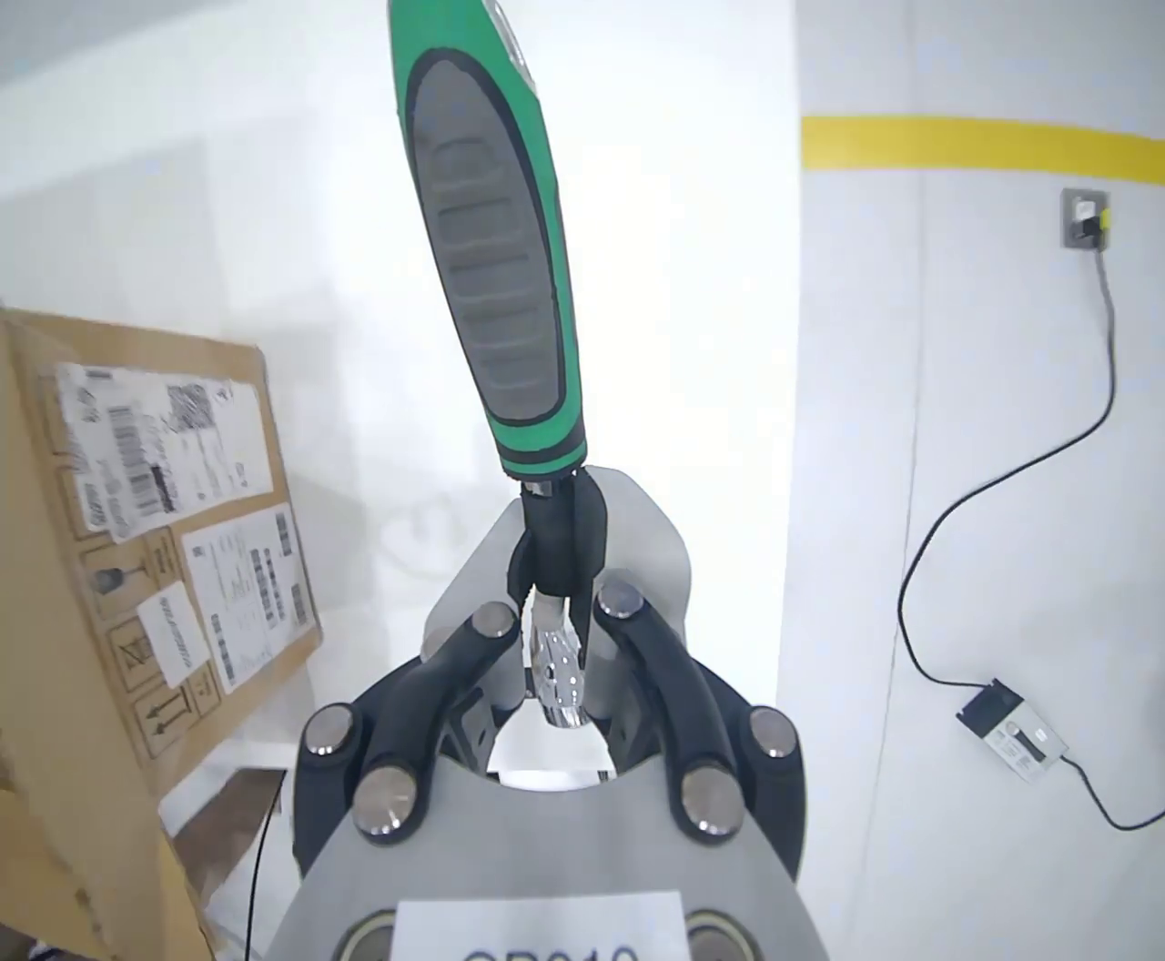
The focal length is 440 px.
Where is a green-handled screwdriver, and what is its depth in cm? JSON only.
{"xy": [467, 98], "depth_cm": 6.2}
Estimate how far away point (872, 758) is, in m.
0.994
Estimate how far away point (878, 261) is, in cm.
80.9
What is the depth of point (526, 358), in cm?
8.8
